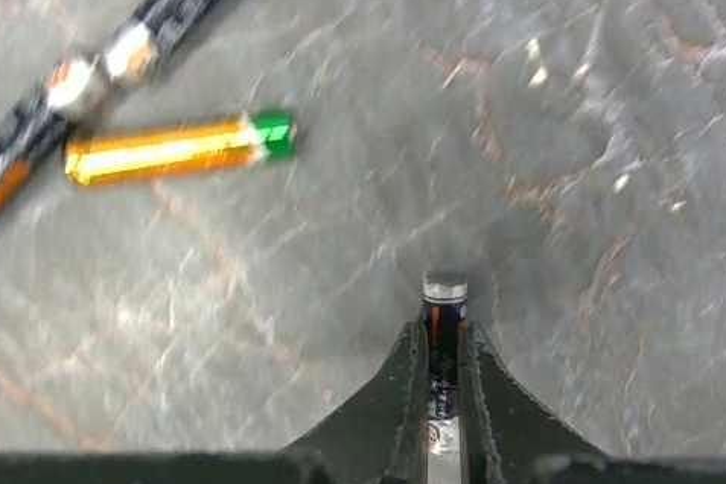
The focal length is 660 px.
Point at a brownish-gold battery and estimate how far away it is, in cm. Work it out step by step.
Location: (238, 140)
Edge pixels: (66, 165), (294, 133)
Apparent span = sqrt((294 - 66)^2 + (165 - 133)^2) = 230 px
Actual span ≈ 4.2 cm
Distance from the camera = focal length * actual span / apparent span = 660 * 4.2 / 230 = 12.1 cm
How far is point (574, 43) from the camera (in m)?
0.141
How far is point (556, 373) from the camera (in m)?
0.163
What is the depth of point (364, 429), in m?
0.086
